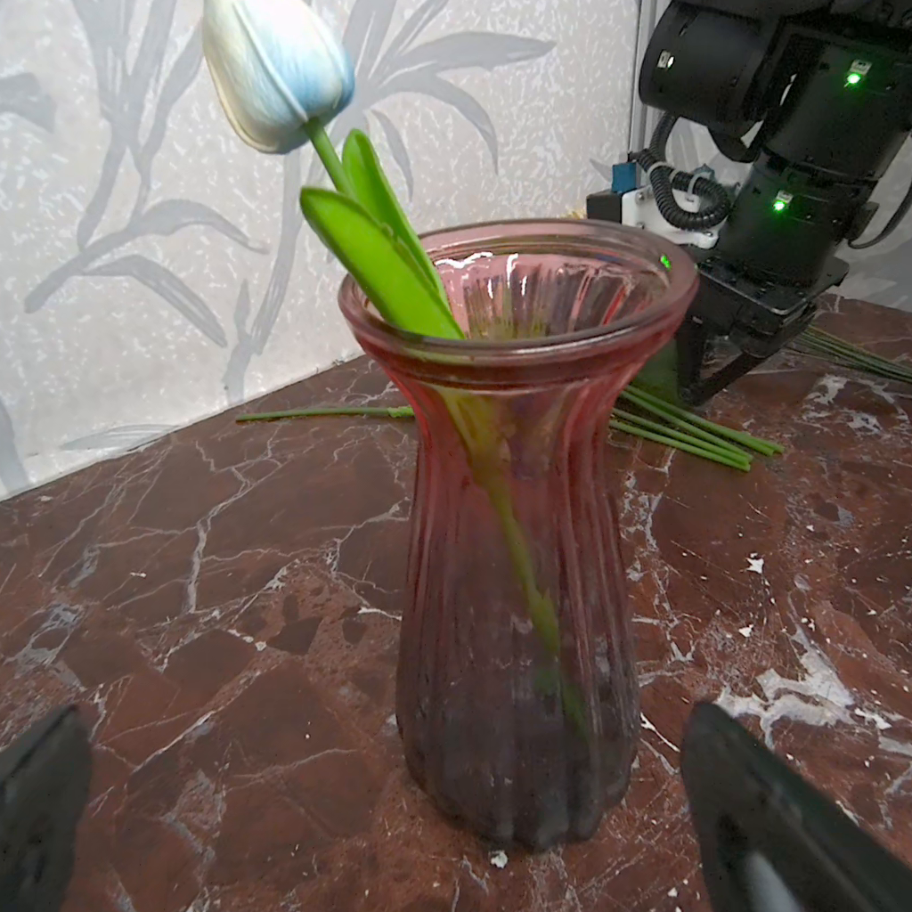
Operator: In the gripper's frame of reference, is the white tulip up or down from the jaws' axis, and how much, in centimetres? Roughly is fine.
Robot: up: 9 centimeters
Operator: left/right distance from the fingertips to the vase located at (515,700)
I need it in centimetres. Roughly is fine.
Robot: right: 5 centimeters
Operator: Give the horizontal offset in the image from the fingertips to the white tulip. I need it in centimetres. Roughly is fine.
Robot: left: 3 centimeters
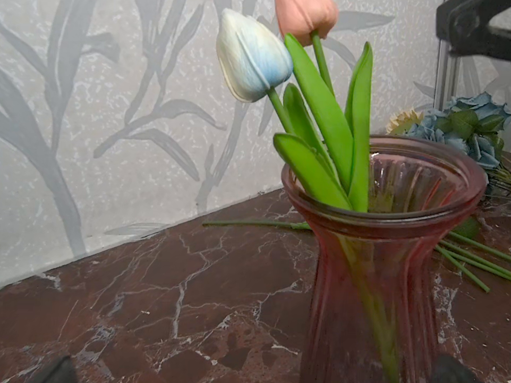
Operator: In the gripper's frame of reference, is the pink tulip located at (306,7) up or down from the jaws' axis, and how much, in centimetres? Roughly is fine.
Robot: up: 7 centimeters
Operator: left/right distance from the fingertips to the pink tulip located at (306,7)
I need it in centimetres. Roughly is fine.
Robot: right: 3 centimeters
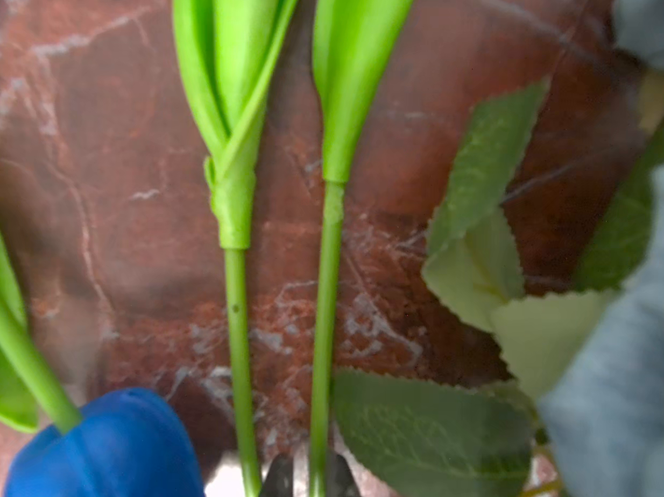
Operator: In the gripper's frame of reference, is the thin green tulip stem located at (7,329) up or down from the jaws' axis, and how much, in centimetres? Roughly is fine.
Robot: up: 4 centimeters
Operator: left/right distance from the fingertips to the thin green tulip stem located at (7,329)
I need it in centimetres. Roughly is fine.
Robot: left: 6 centimeters
